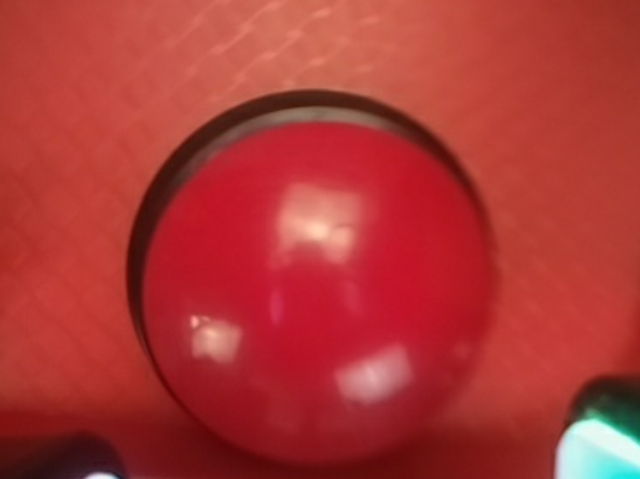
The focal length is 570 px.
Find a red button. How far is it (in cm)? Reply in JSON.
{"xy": [317, 289], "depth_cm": 10.7}
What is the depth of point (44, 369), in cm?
13.9
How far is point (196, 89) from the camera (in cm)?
13.5
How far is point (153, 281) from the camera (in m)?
0.109
